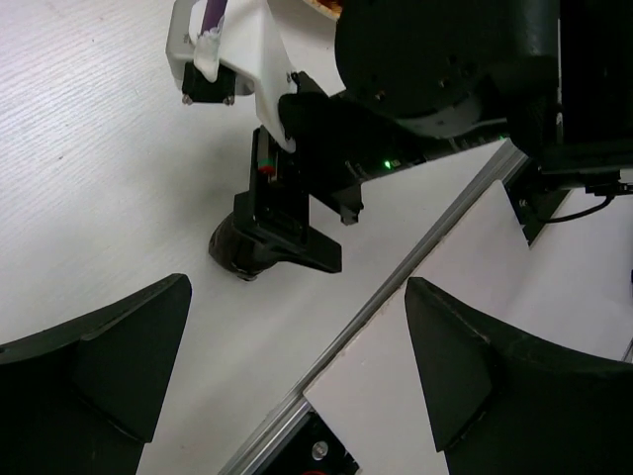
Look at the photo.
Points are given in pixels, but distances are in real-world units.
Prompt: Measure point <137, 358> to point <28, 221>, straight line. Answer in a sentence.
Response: In the real scene, point <137, 358> and point <28, 221> are separated by 24 centimeters, point to point.

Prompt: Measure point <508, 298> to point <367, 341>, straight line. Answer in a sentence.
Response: In the real scene, point <508, 298> and point <367, 341> are separated by 27 centimeters, point to point.

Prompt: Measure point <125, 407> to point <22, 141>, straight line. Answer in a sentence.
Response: In the real scene, point <125, 407> and point <22, 141> are separated by 27 centimeters, point to point.

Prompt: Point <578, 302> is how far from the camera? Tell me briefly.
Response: The depth at point <578, 302> is 68 centimeters.

